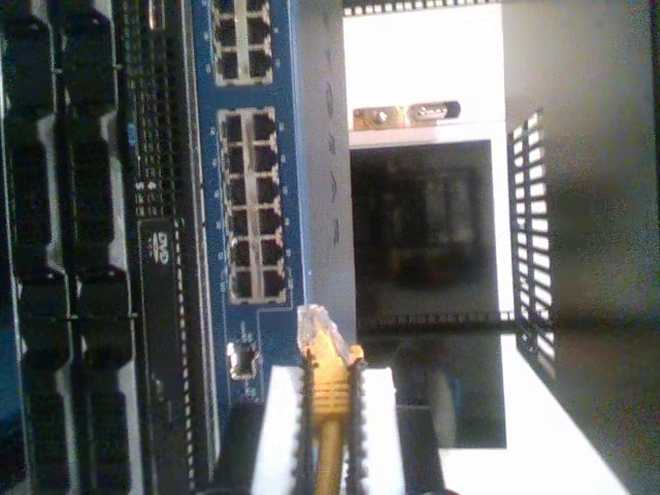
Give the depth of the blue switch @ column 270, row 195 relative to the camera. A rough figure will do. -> Estimated at 0.28 metres.
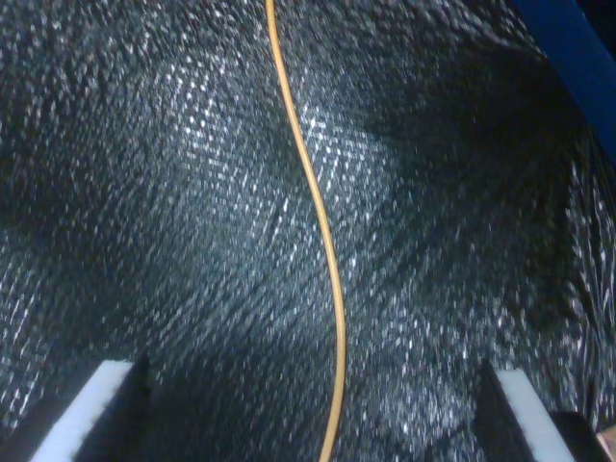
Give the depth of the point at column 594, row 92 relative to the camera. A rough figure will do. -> Estimated at 0.43 metres.
